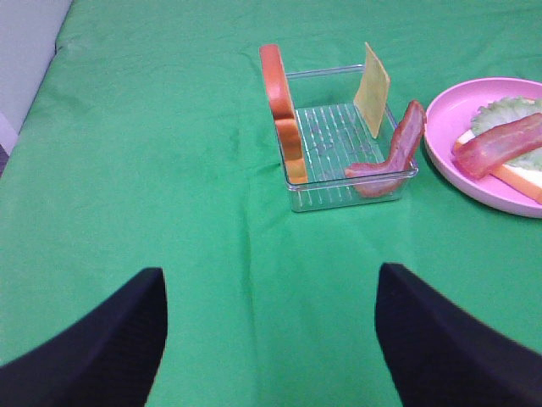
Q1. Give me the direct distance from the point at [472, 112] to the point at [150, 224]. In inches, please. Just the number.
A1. 16.1

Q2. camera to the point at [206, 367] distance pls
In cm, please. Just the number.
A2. 34.6

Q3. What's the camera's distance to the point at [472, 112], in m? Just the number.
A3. 0.525

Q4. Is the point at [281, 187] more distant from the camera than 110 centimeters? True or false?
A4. false

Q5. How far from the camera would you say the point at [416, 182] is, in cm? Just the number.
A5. 46.6

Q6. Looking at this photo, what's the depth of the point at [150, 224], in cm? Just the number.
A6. 44.5

